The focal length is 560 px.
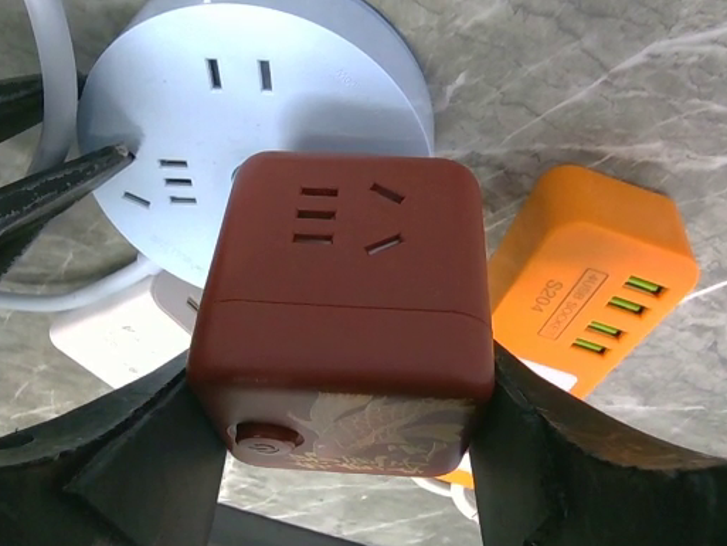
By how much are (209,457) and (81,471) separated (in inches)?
1.95

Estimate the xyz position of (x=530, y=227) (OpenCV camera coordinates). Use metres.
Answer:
(0.053, -0.014, 0.177)

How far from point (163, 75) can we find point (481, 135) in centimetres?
9.4

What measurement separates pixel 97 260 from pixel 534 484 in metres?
0.205

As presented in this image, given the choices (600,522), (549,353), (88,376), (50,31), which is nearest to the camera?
(600,522)

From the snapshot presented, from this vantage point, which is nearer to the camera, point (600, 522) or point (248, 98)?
point (600, 522)

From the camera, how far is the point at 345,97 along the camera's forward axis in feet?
0.450

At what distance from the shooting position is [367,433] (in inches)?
4.36

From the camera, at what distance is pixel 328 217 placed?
0.117 meters

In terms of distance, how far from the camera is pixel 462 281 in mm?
106

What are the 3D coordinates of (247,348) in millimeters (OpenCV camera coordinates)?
(-20, 13, 98)

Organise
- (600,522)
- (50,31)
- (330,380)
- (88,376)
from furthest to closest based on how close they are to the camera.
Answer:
(88,376), (50,31), (330,380), (600,522)

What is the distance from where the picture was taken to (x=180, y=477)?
3.88 inches

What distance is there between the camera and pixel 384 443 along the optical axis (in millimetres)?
114

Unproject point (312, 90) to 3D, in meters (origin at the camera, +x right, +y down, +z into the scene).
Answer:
(-0.013, -0.045, 0.136)

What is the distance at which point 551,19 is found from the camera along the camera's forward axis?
148 millimetres

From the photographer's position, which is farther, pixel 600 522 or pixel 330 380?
pixel 330 380

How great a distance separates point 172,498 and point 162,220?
0.098 meters

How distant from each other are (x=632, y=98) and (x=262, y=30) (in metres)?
0.108

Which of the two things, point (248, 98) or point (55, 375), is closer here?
point (248, 98)

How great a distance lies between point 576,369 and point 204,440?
0.139 metres

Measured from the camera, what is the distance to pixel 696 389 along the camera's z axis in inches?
10.22

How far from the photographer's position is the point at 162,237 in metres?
0.176
